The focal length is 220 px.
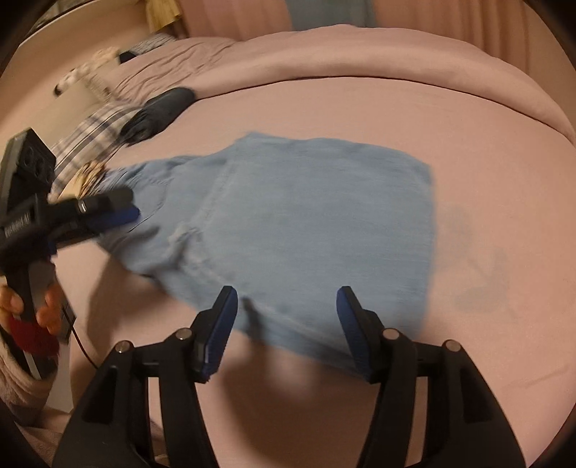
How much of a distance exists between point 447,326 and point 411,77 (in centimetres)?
48.5

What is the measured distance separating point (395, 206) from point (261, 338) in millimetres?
164

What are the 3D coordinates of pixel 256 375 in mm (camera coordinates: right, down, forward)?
(-24, 106, 139)

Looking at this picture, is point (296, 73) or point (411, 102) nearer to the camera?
point (411, 102)

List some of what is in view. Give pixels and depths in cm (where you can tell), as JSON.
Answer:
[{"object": "plaid cloth", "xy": [90, 133]}, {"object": "dark rolled garment", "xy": [158, 111], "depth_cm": 47.5}, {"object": "rolled pink duvet", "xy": [396, 54]}]

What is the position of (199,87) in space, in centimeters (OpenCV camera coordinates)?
(-27.8, -45.3, 52.8)

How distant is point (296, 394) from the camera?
12.6cm

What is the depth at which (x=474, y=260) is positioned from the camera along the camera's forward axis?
0.144 meters

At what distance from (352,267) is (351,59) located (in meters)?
0.472

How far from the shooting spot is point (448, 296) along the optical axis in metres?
0.137

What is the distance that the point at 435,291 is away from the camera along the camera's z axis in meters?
0.142

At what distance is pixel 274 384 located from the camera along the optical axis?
133mm

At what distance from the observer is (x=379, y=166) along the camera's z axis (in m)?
0.215

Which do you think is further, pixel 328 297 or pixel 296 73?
pixel 296 73

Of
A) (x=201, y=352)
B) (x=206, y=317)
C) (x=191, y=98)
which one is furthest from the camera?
(x=191, y=98)

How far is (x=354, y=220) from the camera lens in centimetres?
18.9

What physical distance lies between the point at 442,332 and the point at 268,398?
138 mm

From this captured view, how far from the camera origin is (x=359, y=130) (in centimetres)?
27.4
